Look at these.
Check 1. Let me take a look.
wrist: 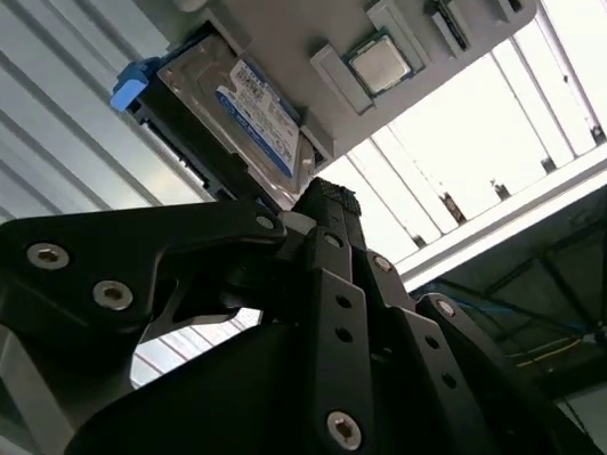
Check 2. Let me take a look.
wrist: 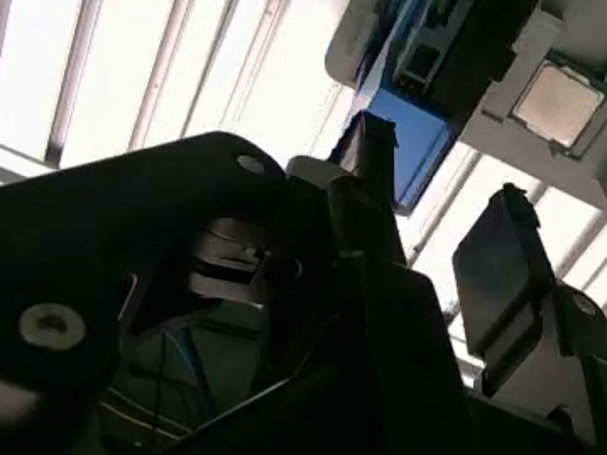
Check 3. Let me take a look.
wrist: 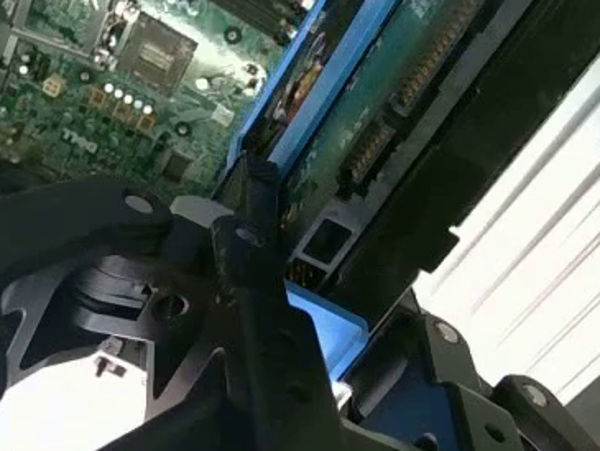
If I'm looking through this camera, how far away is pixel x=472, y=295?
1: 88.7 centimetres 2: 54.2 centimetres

2

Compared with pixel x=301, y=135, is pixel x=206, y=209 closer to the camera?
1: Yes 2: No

1

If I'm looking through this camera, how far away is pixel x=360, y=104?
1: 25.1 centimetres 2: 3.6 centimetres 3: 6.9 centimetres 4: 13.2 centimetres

4

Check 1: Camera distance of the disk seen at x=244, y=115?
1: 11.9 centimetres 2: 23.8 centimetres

2

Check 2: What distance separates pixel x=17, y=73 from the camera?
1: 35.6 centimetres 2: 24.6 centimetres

1

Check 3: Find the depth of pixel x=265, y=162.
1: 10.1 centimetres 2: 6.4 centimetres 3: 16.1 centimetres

3

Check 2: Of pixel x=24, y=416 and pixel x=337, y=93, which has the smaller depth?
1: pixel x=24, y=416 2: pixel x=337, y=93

1

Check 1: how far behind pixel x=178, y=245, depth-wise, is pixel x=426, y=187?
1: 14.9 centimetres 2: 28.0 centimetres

2

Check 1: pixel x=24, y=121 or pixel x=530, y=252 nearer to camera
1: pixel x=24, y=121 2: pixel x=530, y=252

1

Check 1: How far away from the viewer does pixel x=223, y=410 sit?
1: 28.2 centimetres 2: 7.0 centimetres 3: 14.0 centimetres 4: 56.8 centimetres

2

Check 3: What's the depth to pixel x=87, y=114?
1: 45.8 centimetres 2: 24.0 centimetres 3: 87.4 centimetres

1

